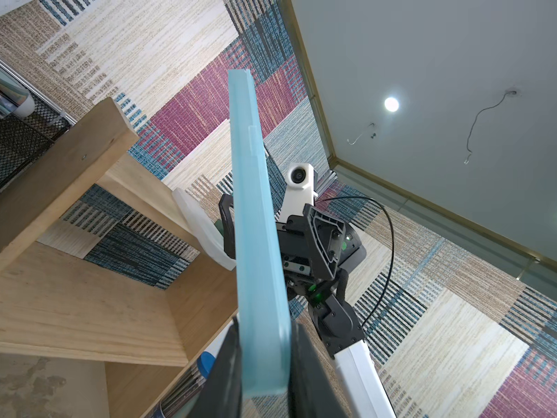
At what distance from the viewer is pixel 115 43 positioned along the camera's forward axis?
429mm

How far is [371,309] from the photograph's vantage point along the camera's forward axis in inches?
31.52

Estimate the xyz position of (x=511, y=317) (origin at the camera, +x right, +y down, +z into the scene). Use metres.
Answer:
(0.628, 0.274, 0.670)

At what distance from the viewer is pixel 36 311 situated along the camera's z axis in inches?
12.20

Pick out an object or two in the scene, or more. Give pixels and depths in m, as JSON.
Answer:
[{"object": "translucent white case", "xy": [198, 232], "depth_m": 0.362}]

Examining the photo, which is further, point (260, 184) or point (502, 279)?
point (502, 279)

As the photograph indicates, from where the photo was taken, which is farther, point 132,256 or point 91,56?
point 132,256

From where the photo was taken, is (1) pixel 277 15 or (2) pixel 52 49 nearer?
(2) pixel 52 49

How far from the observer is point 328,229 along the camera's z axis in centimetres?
25.0

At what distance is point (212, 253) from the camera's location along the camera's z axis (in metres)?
0.349

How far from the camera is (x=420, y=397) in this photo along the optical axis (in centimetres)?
65.9

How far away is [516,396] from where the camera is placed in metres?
0.604

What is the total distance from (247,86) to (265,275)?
0.111m

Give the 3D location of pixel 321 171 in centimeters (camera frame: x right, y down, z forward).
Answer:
(18.7, -16.1, 106.0)

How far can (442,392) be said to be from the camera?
0.649 metres

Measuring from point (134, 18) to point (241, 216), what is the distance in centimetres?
54.4

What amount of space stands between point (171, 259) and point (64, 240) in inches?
11.63

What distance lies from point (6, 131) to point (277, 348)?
1.969ft
